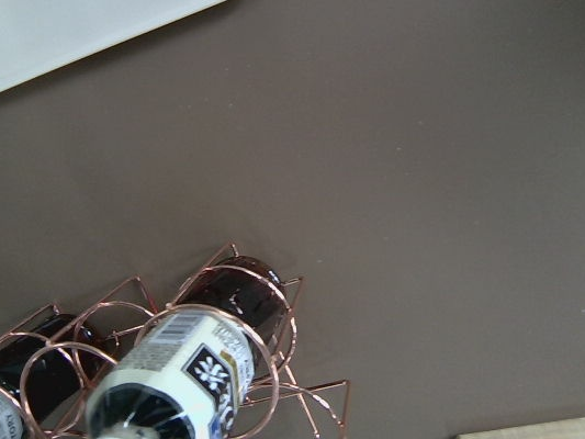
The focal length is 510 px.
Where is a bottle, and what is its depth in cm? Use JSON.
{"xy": [179, 386], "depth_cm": 22.2}
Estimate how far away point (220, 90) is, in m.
0.365
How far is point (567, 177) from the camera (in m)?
0.340
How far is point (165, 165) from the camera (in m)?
0.386
